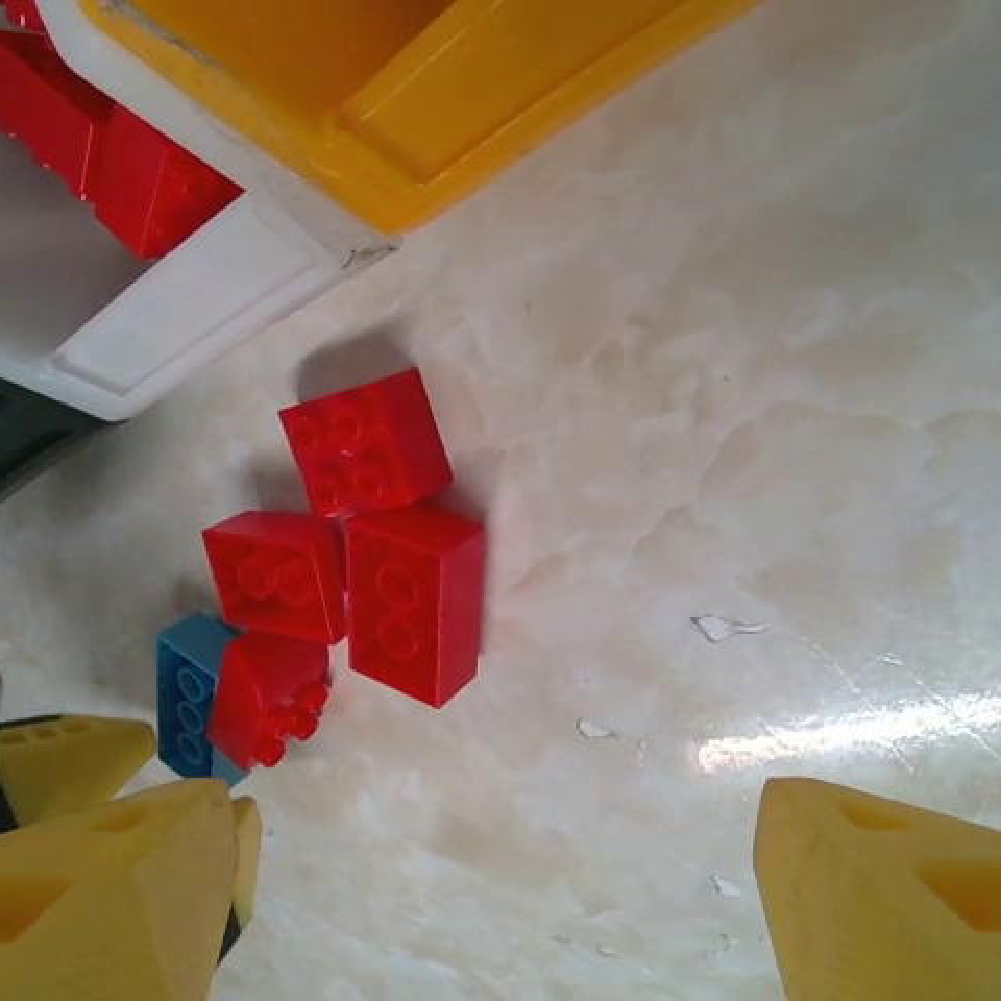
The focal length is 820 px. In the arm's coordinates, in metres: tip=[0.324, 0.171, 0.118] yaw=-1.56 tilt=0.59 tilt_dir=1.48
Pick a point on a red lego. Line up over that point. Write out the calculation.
Red lego: at (413, 557)
Where the gripper would land: (772, 512)
Error right in the picture ≈ -0.079 m
Error up in the picture ≈ -0.023 m
Picture right, in the arm's axes = (cos(yaw), sin(yaw)) = (cos(-1.56), sin(-1.56)) = (0.011, -1.000)
Picture up, in the arm's axes = (-sin(yaw), cos(yaw)) = (1.000, 0.011)
Move = error right × picture right + error up × picture up = -0.079 × (0.011, -1.000) + (-0.023) × (1.000, 0.011) = (-0.024, 0.079) m
New position = tip + move = (0.324, 0.171) + (-0.024, 0.079) = (0.300, 0.250) m
Length of the move = √((-0.024)² + 0.079²) = 0.083 m
Lined up already (within 0.02 m)? 0.083 ≥ 0.02, so no
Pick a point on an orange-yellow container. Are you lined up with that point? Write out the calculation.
Orange-yellow container: at (399, 103)
Where the gripper would land: (772, 512)
Error right in the picture ≈ -0.061 m
Error up in the picture ≈ 0.079 m
Picture right, in the arm's axes = (cos(yaw), sin(yaw)) = (cos(-1.56), sin(-1.56)) = (0.011, -1.000)
Picture up, in the arm's axes = (-sin(yaw), cos(yaw)) = (1.000, 0.011)
Move = error right × picture right + error up × picture up = -0.061 × (0.011, -1.000) + 0.079 × (1.000, 0.011) = (0.078, 0.062) m
New position = tip + move = (0.324, 0.171) + (0.078, 0.062) = (0.402, 0.233) m
Length of the move = √(0.078² + 0.062²) = 0.100 m
Lined up (within 0.02 m)? 0.100 ≥ 0.02, so no
